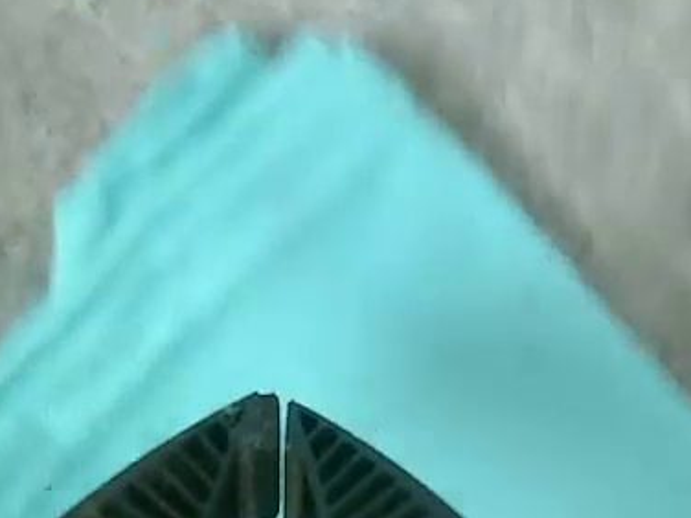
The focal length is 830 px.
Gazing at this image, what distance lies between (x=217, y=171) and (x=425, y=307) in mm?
54

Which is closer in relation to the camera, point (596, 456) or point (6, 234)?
point (6, 234)

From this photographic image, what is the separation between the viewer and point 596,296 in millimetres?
186

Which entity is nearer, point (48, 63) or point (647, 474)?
point (48, 63)

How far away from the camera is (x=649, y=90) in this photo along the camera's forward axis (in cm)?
17.5

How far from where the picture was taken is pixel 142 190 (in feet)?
0.567

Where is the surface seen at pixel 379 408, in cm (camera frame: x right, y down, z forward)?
(0.8, 3.4, 18.9)

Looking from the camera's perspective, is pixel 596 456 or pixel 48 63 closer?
pixel 48 63

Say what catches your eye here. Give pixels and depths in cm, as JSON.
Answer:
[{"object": "teal shirt", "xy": [335, 322], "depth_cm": 18.3}]

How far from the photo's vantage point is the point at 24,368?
18.1cm

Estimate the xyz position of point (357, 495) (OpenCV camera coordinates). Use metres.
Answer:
(0.002, 0.031, 0.107)

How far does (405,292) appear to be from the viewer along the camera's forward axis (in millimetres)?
183

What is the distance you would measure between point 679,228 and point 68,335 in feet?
0.444

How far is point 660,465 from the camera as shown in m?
0.196

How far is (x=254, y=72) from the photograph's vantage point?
168mm

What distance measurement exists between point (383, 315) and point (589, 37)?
72 millimetres

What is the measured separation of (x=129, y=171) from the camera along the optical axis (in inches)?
6.76

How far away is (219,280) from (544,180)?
7.3 cm
